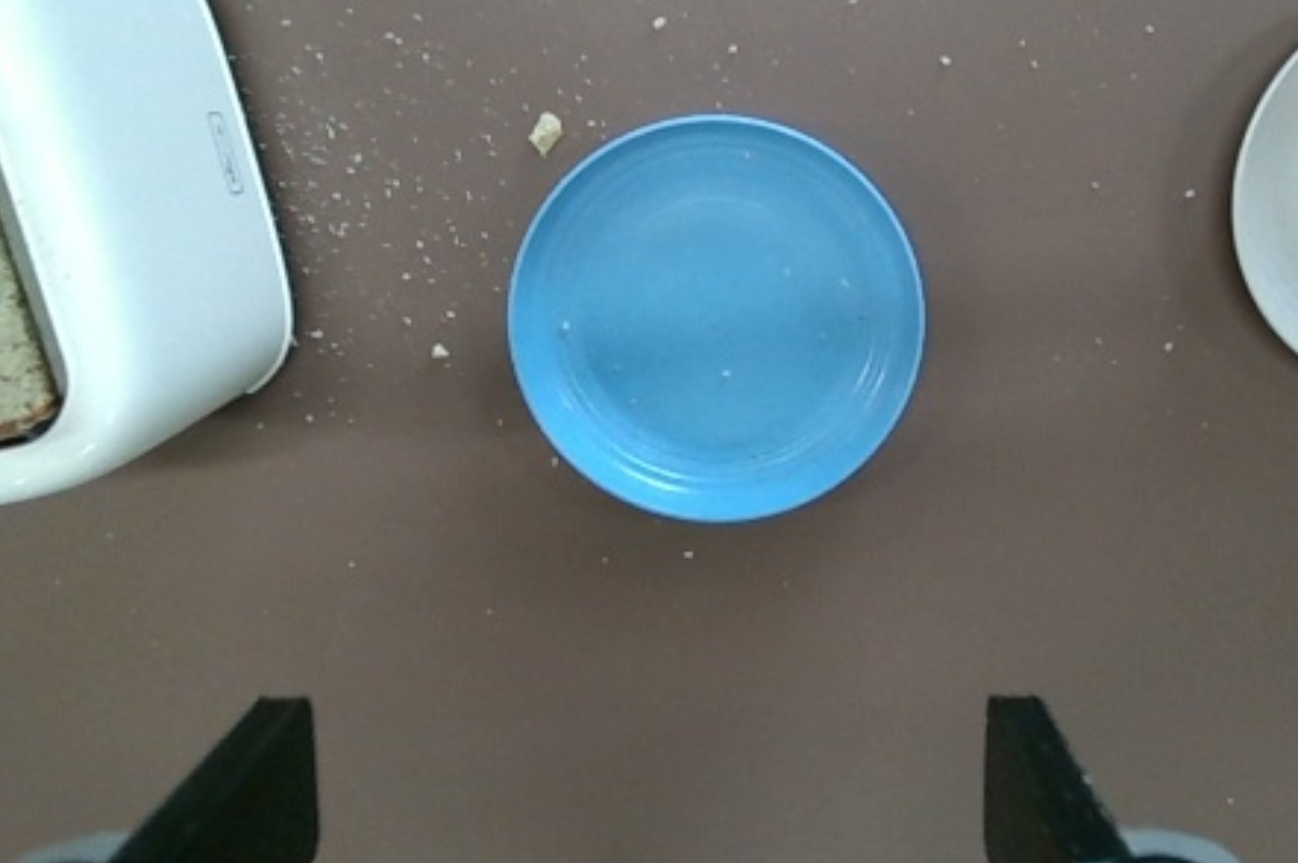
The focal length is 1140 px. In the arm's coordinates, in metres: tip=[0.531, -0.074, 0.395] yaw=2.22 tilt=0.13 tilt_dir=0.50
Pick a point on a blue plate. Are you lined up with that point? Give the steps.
Blue plate: pixel (712, 295)
Going straight down, the gripper lands at: (720, 245)
Offset right in the picture: about -0.005 m
Offset up in the picture: about -0.024 m
Picture right, in the arm's axes = (cos(yaw), sin(yaw)) = (cos(2.22), sin(2.22)) = (-0.605, 0.797)
Picture up, in the arm's axes = (-sin(yaw), cos(yaw)) = (-0.797, -0.605)
Move = offset right * picture right + offset up * picture up = -0.005 * (-0.605, 0.797) + (-0.024) * (-0.797, -0.605) = (0.022, 0.011) m
New position = tip + move = (0.531, -0.074) + (0.022, 0.011) = (0.553, -0.063) m
Distance to move = sqrt(0.022^2 + 0.011^2) = 0.025 m
Lined up (within 0.02 m)? 0.025 >= 0.02, so no
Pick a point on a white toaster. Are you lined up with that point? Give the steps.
White toaster: pixel (66, 30)
Going straight down, the gripper lands at: (720, 245)
Offset right in the picture: about -0.233 m
Offset up in the picture: about 0.107 m
Picture right, in the arm's axes = (cos(yaw), sin(yaw)) = (cos(2.22), sin(2.22)) = (-0.605, 0.797)
Picture up, in the arm's axes = (-sin(yaw), cos(yaw)) = (-0.797, -0.605)
Move = offset right * picture right + offset up * picture up = -0.233 * (-0.605, 0.797) + 0.107 * (-0.797, -0.605) = (0.056, -0.250) m
New position = tip + move = (0.531, -0.074) + (0.056, -0.250) = (0.587, -0.324) m
Distance to move = sqrt(0.056^2 + (-0.250)^2) = 0.256 m
Lined up (within 0.02 m)? 0.256 >= 0.02, so no
